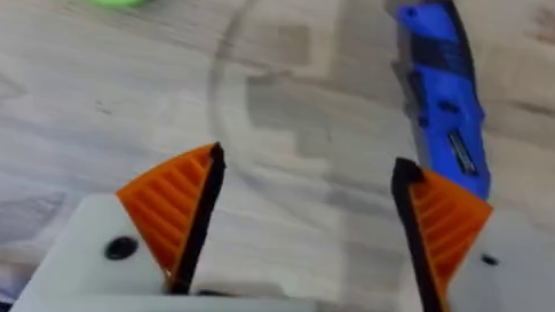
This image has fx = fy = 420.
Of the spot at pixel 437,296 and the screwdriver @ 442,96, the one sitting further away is the screwdriver @ 442,96.
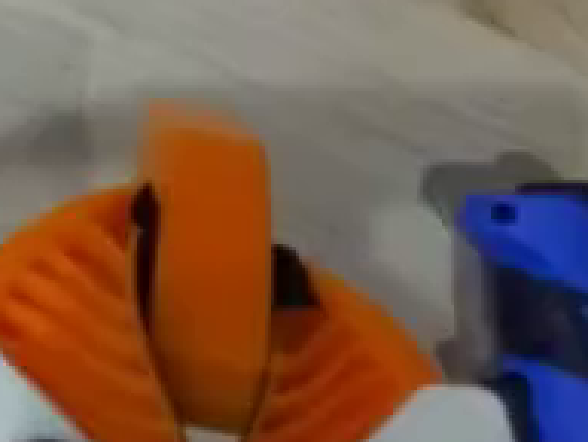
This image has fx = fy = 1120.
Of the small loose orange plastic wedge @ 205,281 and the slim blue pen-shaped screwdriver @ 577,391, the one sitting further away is the slim blue pen-shaped screwdriver.
